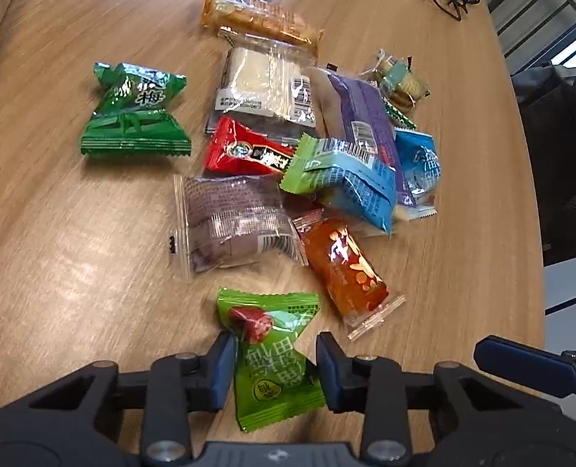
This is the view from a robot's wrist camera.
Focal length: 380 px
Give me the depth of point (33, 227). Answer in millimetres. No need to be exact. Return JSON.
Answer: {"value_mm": 149}
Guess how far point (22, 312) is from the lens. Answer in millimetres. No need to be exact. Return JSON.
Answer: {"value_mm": 133}
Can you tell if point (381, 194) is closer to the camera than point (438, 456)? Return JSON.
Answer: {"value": false}
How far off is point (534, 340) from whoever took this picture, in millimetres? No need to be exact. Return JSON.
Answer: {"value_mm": 288}
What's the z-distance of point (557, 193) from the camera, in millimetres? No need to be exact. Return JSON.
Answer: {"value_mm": 664}
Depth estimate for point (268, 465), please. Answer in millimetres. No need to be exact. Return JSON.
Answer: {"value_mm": 55}
